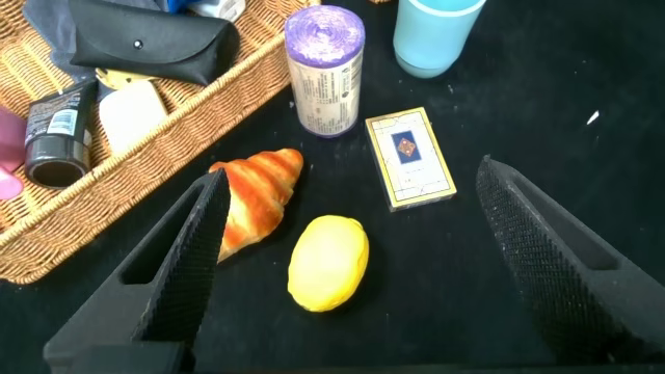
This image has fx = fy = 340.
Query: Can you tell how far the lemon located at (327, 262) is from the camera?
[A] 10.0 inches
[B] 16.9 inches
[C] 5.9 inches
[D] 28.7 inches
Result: A
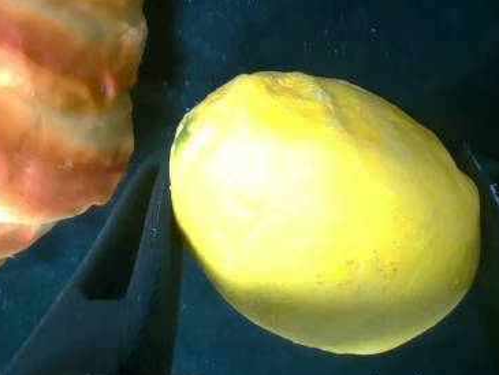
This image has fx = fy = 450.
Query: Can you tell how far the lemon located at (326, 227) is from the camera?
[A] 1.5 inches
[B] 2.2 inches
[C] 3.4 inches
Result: C
